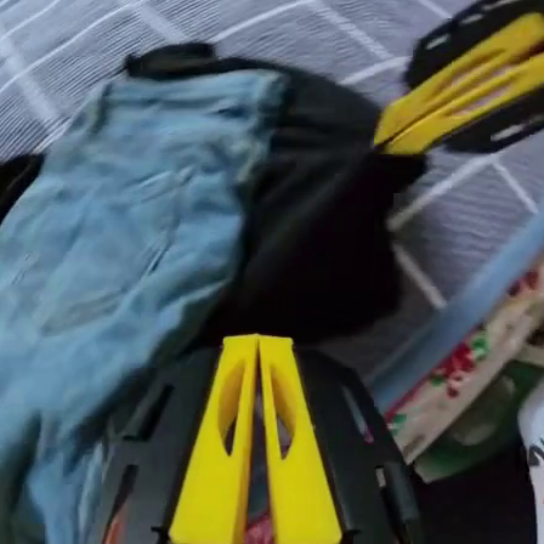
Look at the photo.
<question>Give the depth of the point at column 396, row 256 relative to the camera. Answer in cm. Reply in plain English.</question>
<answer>The point at column 396, row 256 appears at a camera distance of 31.8 centimetres.</answer>
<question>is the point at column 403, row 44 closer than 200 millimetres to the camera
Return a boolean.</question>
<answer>false</answer>
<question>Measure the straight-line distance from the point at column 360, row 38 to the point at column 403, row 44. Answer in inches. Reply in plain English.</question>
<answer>The vector from the point at column 360, row 38 to the point at column 403, row 44 has a length of 2.4 inches.</answer>
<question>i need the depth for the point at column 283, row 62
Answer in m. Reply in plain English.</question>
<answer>Measured from the camera, the point at column 283, row 62 is 0.380 metres away.</answer>
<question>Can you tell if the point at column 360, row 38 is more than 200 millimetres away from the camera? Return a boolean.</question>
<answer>true</answer>
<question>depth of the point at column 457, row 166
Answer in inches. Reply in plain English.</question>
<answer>The point at column 457, row 166 appears at a camera distance of 13.7 inches.</answer>
